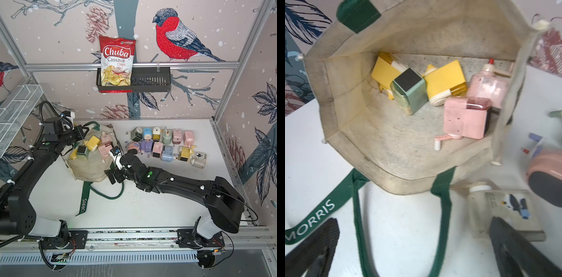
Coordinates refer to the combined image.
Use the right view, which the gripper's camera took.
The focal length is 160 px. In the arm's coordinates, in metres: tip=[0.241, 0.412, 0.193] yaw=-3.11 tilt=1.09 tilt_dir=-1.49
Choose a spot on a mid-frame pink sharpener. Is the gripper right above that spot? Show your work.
Mid-frame pink sharpener: pixel (465, 120)
Spot straight below the gripper: (427, 244)
Offset right in the image ≈ 0.077 m
Offset up in the image ≈ 0.172 m
Image right, in the arm's axes = (cos(yaw), sin(yaw)) = (cos(-3.11), sin(-3.11)) = (-1.000, -0.032)
Image up, in the arm's axes = (-sin(yaw), cos(yaw)) = (0.032, -1.000)
Move = offset right × image right + offset up × image up = 0.077 × (-1.000, -0.032) + 0.172 × (0.032, -1.000) = (-0.071, -0.174) m
New position = tip + move = (0.241, 0.412) + (-0.071, -0.174) = (0.170, 0.238) m
Length of the move = √((-0.071)² + (-0.174)²) = 0.188 m
Lined up (within 0.02 m)? 0.188 ≥ 0.02, so no
